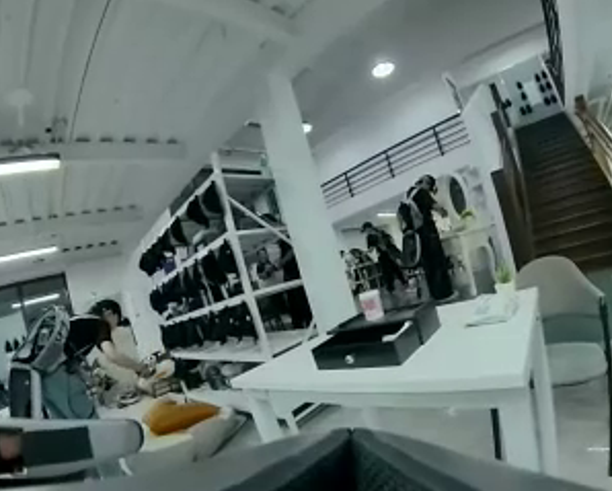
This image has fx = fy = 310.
closest between point column 586, row 245 and point column 118, row 426: point column 118, row 426
depth reading for point column 265, row 48: 2.39 m
farther from camera (point column 356, row 401 vs point column 600, row 266): point column 600, row 266
camera proximity point column 111, row 204 vs point column 192, row 116: point column 192, row 116
direct distance point column 111, row 204–point column 118, row 426: 5.26 m
